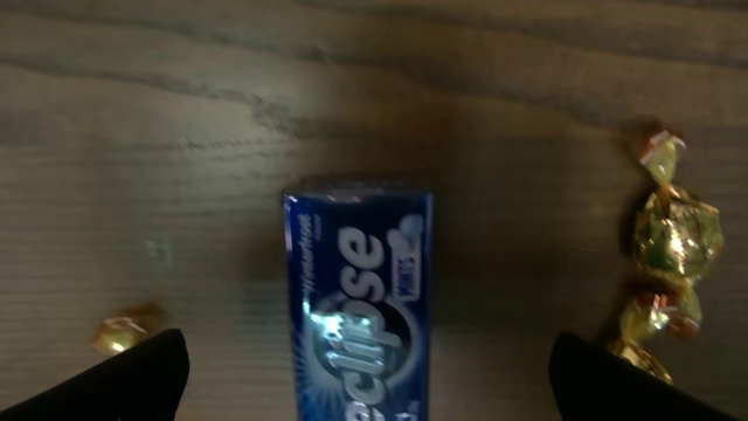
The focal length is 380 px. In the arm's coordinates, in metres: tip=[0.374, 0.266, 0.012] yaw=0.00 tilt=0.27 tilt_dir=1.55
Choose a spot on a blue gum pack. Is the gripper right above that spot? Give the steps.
Blue gum pack: at (359, 309)
Going straight down, the gripper lands at: (373, 331)
Gap right in the image ~ -0.004 m
Gap up in the image ~ 0.007 m
Image right, in the arm's axes = (cos(yaw), sin(yaw)) = (cos(0.00), sin(0.00)) = (1.000, 0.000)
Image up, in the arm's axes = (-sin(yaw), cos(yaw)) = (0.000, 1.000)
Move = gap right * image right + gap up * image up = -0.004 * (1.000, 0.000) + 0.007 * (0.000, 1.000) = (-0.004, 0.007) m
New position = tip + move = (0.374, 0.266) + (-0.004, 0.007) = (0.370, 0.273) m
Distance to move = sqrt((-0.004)**2 + 0.007**2) = 0.008 m
Lined up (within 0.02 m)? 0.008 < 0.02, so yes
